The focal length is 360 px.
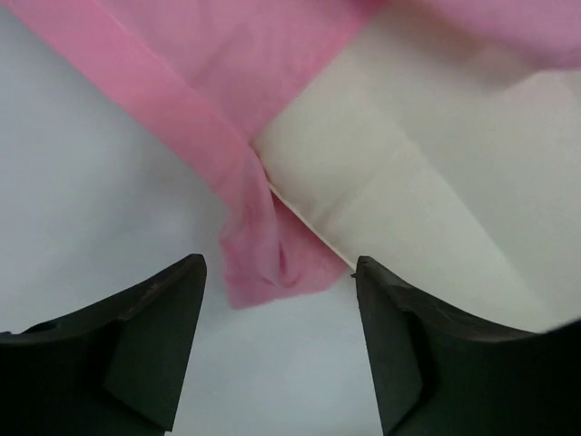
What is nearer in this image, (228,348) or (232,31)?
(232,31)

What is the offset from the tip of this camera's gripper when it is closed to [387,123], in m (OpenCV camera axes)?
(0.069, -0.083, 0.089)

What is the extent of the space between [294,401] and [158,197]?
8.48 inches

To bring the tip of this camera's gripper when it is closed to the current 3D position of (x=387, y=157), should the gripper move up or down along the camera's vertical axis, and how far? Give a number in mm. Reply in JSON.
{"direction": "up", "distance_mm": 61}

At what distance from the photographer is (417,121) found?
0.239 metres

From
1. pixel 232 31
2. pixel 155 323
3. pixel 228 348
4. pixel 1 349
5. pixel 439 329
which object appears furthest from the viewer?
pixel 228 348

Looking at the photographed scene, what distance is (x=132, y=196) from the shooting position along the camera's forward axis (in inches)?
10.55

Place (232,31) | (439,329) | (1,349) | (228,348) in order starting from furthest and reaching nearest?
(228,348), (232,31), (439,329), (1,349)

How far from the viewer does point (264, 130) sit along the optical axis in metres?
0.242

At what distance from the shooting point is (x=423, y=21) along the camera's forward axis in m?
0.219

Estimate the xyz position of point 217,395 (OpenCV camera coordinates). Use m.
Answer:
(-0.069, 0.157, 0.321)

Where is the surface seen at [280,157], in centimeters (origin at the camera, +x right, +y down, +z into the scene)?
(-0.8, -4.5, 24.4)

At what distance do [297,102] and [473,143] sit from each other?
12.5cm

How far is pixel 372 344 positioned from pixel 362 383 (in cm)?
22.7

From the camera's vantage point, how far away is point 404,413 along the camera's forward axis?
8.3 cm

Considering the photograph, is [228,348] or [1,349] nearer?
[1,349]

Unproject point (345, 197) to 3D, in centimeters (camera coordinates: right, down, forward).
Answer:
(3.7, -1.8, 24.8)

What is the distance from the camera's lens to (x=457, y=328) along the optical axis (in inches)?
2.80

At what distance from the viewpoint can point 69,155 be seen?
25.9 cm

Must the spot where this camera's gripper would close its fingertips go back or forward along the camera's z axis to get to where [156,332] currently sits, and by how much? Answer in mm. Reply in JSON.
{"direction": "back", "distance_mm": 52}

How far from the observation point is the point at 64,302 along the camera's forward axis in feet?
0.980

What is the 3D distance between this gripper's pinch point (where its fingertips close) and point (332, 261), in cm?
12.6

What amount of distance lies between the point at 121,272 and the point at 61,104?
0.437ft

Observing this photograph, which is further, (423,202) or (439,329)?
(423,202)

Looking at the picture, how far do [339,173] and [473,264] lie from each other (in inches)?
5.04

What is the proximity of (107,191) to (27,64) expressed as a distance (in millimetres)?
98

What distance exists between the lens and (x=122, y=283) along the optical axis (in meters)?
0.291
